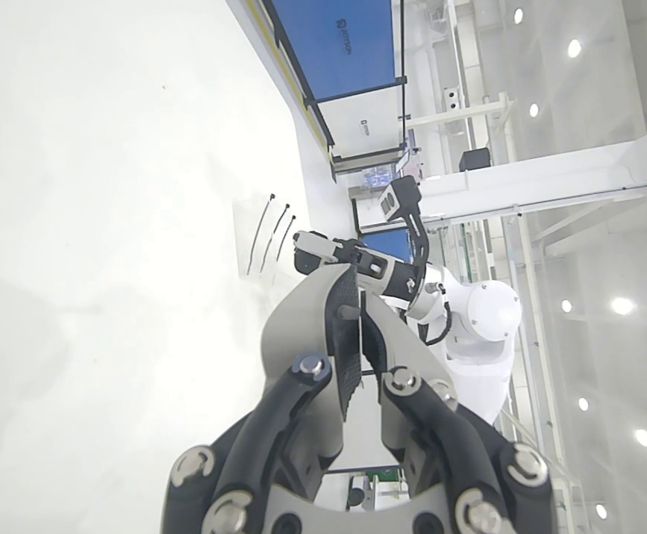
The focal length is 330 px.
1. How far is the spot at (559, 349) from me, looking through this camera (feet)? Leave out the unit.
12.5
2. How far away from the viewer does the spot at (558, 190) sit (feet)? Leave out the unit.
9.3
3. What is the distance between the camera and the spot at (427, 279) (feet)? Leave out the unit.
1.2
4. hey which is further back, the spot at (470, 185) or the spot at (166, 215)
spot at (470, 185)
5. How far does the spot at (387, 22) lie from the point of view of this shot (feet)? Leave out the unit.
5.8
